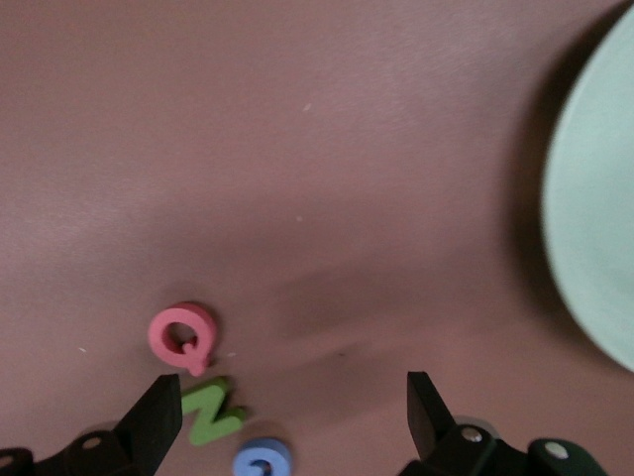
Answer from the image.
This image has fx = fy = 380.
> What's the left-right, up-down, front-back correction to get the jaws on the green plate near (588,185)?
[A] right 13.9 cm, then up 8.3 cm, then forward 2.4 cm
[B] right 13.9 cm, then down 8.3 cm, then forward 2.4 cm
[C] left 13.9 cm, then up 8.3 cm, then forward 2.4 cm
[D] left 13.9 cm, then down 8.3 cm, then forward 2.4 cm
[A]
